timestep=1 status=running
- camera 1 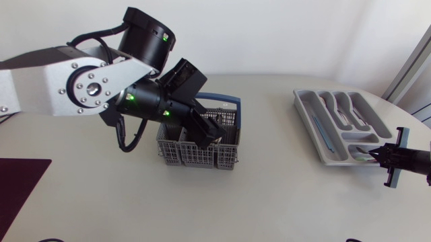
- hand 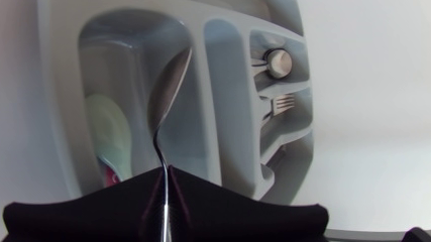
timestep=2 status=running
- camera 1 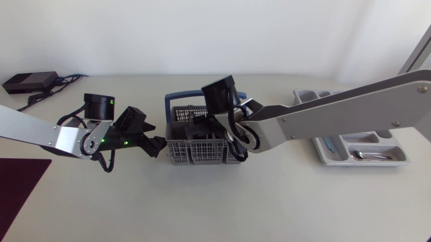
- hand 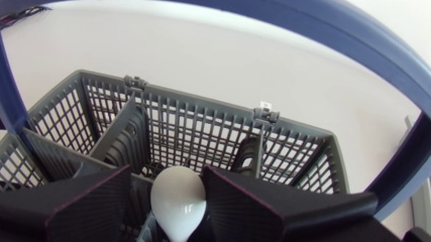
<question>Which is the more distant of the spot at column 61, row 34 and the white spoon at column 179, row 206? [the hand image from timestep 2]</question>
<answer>spot at column 61, row 34</answer>
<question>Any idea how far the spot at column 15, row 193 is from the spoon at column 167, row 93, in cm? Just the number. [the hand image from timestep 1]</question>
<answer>8</answer>
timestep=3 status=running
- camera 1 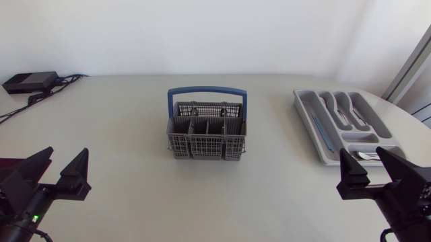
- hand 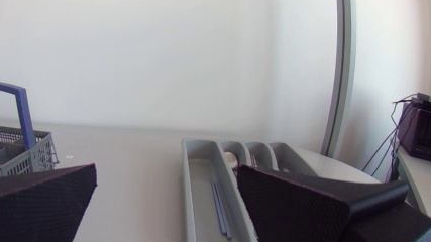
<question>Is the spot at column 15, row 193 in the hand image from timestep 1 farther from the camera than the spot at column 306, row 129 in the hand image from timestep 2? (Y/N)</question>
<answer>N</answer>
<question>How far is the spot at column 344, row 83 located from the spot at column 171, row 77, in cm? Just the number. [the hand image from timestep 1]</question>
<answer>59</answer>
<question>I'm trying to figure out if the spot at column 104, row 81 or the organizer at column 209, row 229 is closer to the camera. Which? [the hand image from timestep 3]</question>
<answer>organizer at column 209, row 229</answer>
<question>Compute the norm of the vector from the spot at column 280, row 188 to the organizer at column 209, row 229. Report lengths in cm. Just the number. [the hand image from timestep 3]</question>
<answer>30</answer>
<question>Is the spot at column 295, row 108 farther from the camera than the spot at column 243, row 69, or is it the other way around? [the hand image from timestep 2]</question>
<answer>spot at column 243, row 69</answer>
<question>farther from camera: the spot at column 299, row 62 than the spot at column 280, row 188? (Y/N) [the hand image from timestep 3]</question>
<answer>Y</answer>
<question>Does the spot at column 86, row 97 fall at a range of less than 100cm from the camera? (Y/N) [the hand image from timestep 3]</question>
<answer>Y</answer>
